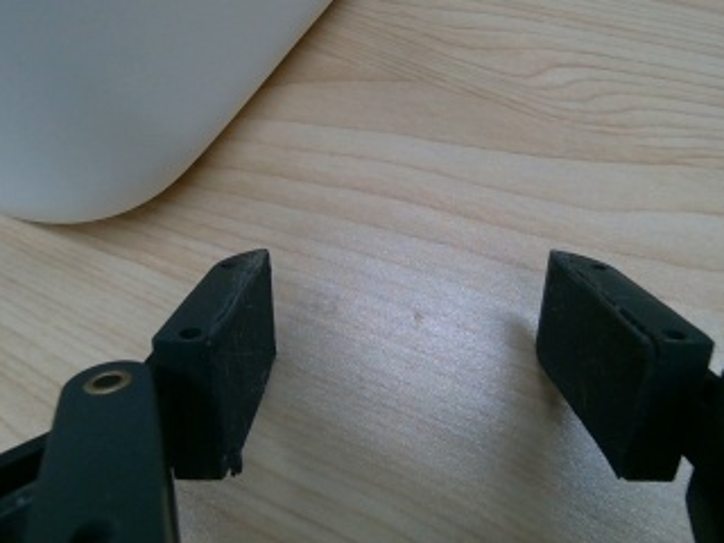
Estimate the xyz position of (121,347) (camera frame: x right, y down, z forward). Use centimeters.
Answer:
(-5.3, 1.7, 10.8)

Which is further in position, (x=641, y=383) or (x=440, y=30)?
(x=440, y=30)

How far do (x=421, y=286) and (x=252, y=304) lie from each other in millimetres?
46

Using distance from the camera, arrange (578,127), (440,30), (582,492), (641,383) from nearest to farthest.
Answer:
1. (641,383)
2. (582,492)
3. (578,127)
4. (440,30)

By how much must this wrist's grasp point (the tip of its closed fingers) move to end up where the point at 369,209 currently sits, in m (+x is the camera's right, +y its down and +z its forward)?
(-0.008, -0.022, 0.013)

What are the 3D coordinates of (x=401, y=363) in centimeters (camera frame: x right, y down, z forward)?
(0.8, 2.0, 10.5)

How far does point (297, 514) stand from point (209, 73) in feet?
0.31

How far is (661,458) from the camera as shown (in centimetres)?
6.6

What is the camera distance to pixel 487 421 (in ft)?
0.33

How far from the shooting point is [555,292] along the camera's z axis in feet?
0.28

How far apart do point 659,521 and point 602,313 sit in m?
0.05

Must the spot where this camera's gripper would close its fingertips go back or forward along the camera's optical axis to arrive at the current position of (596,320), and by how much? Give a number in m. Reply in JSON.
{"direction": "back", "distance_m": 0.038}

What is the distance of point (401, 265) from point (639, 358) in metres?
0.06

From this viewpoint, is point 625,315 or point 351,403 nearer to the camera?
point 625,315

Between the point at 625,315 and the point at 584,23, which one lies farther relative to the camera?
the point at 584,23

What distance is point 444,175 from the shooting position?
0.428 feet

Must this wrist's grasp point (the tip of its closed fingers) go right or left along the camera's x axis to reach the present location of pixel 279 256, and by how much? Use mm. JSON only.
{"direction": "left", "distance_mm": 30}

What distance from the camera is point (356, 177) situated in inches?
5.13

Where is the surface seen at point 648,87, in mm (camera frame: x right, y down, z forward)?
(87, -56, 147)

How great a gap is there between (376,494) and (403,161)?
0.271 feet

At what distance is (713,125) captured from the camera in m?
0.14

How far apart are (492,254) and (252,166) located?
0.219ft

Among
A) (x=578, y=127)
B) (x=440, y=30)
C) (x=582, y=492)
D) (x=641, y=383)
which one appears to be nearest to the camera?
(x=641, y=383)

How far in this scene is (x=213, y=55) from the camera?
0.11 meters

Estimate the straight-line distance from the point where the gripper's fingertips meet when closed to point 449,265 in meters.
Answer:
0.01

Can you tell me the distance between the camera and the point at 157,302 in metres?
0.11

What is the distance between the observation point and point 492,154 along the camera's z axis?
13.4 centimetres
